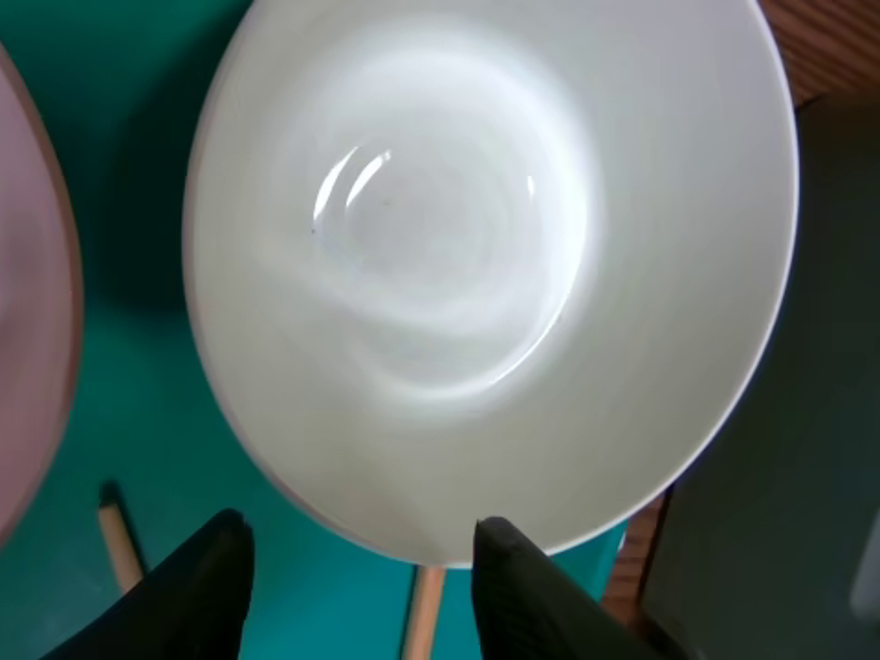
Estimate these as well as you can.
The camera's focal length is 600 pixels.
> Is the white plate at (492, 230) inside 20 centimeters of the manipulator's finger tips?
yes
